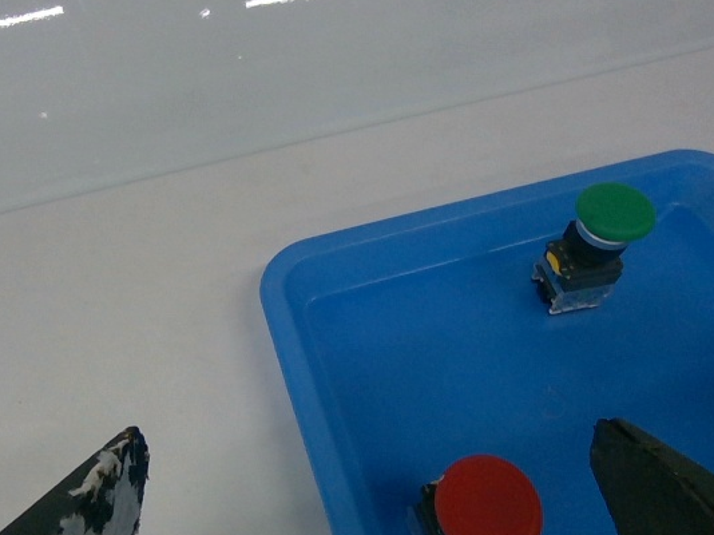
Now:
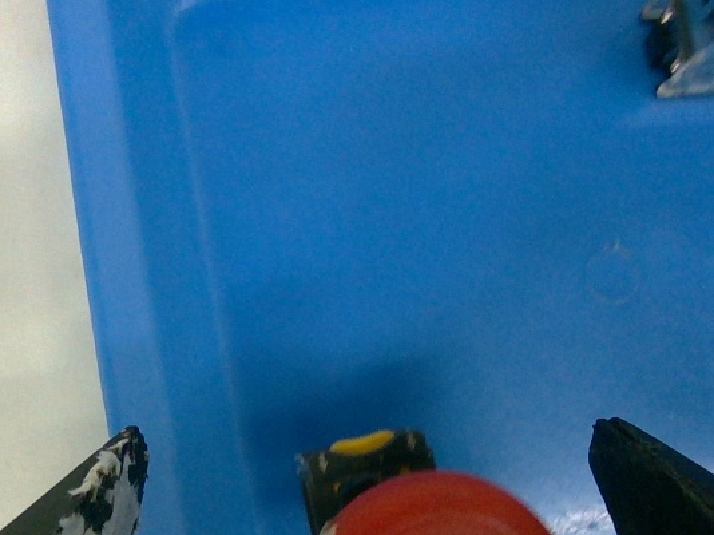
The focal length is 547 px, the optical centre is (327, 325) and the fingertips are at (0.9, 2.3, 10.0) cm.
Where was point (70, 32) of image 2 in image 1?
[272, 312]
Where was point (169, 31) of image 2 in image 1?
[305, 313]
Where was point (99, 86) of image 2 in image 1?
[289, 333]
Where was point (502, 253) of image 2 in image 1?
[490, 399]
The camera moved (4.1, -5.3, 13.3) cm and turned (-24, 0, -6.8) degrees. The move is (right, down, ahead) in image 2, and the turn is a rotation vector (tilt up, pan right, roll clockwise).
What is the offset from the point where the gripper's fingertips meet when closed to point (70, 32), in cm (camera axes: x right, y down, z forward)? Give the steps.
Same point in image 1: (272, 312)
Lens distortion: small
With the camera's turn undone = (272, 312) rotated by (24, 0, 6.8) degrees = (283, 59)
Parallax in x = 283 - 70 = 213 px
Pixels from centre = 283 - 327 = -44 px
Depth = (focal length * move right - pixels from centre * move ahead) / parallax = (547 * 4.1 - (-44) * 13.3) / 213 = (2242.7 - (-585.2)) / 213 = 2827.9 / 213 = 13.3 cm
Right of the camera ≈ -6.3 cm
Down from the camera ≈ -7.3 cm
Offset = (right, down, depth) - fingertips = (-6.3, -7.3, 13.3) - (0.9, 2.3, 10.0) = (-7.2, -9.6, 3.3) cm
Between the fingers? no
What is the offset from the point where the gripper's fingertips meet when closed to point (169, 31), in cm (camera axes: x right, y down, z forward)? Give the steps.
Same point in image 1: (305, 313)
Lens distortion: small
With the camera's turn undone = (305, 313) rotated by (24, 0, 6.8) degrees = (319, 65)
Parallax in x = 319 - 169 = 150 px
Pixels from centre = 319 - 327 = -8 px
Depth = (focal length * move right - pixels from centre * move ahead) / parallax = (547 * 4.1 - (-8) * 13.3) / 150 = (2242.7 - (-106.4)) / 150 = 2349.1 / 150 = 15.7 cm
Right of the camera ≈ -4.6 cm
Down from the camera ≈ -8.6 cm
Offset = (right, down, depth) - fingertips = (-4.6, -8.6, 15.7) - (0.9, 2.3, 10.0) = (-5.5, -10.9, 5.7) cm
Between the fingers? no
